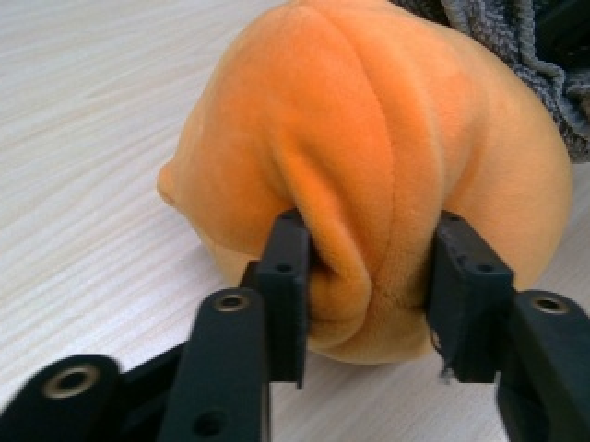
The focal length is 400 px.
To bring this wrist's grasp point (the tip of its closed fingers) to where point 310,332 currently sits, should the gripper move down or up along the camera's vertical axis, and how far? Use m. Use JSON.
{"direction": "down", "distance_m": 0.019}

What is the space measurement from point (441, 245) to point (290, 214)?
0.036m

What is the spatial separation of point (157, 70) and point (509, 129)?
0.793 feet

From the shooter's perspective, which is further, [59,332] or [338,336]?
[59,332]

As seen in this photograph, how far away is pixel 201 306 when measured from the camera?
2.82 inches

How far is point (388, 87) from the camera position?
0.081 m

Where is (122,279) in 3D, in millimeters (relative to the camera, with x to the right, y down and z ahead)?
(-75, 26, 183)

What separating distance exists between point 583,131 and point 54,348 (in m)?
0.211

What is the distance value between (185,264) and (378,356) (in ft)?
0.360

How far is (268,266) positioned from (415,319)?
43 mm

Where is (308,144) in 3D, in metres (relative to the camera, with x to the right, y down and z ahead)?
(0.003, -0.016, 0.086)

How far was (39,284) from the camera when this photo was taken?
0.184 metres

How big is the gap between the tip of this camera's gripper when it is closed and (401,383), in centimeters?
7.0

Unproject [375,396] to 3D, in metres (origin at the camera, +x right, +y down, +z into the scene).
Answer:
(0.030, 0.066, 0.148)

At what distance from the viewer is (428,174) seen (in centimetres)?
8.1

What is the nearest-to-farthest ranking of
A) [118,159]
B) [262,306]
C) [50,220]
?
[262,306]
[50,220]
[118,159]

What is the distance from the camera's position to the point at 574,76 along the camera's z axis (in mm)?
127

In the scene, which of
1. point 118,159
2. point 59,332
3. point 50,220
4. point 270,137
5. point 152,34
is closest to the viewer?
point 270,137

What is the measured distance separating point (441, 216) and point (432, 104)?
0.087 feet

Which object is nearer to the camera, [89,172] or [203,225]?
[203,225]

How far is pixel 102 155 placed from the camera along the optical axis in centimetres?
22.8

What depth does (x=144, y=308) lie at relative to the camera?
17.5cm

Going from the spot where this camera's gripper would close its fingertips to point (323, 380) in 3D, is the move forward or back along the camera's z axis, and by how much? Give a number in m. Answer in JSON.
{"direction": "forward", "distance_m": 0.041}

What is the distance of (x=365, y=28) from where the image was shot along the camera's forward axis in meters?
0.084

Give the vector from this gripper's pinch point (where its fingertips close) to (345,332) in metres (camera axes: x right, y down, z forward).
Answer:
(-0.009, 0.019, -0.018)

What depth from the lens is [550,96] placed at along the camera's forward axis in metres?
0.126
